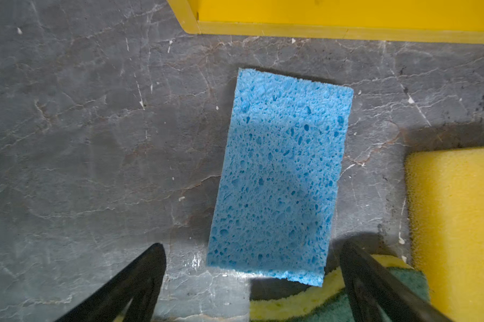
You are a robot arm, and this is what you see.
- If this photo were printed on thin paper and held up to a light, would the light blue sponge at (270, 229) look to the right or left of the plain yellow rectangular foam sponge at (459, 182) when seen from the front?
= left
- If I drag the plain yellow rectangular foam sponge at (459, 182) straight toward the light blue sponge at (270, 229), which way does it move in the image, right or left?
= left
